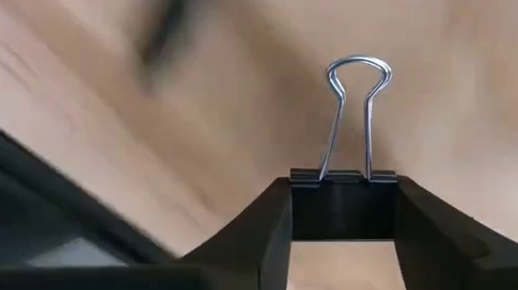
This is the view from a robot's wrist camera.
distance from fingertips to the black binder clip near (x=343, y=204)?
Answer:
About 0.010 m.
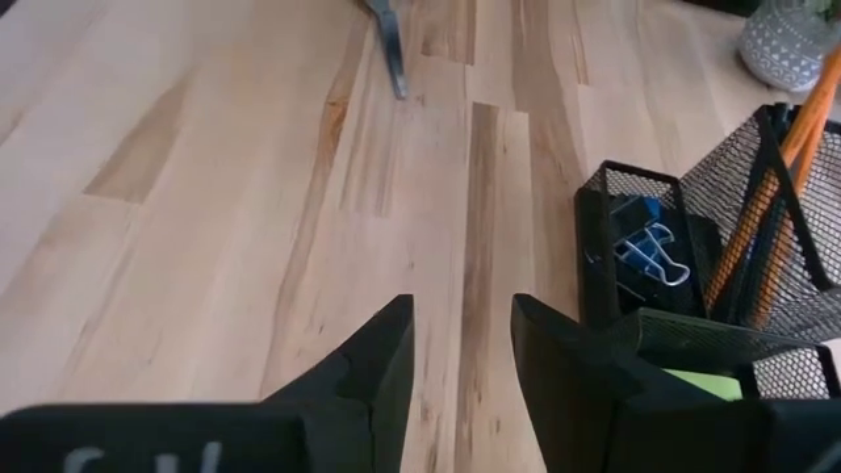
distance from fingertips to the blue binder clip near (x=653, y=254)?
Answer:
About 0.178 m.
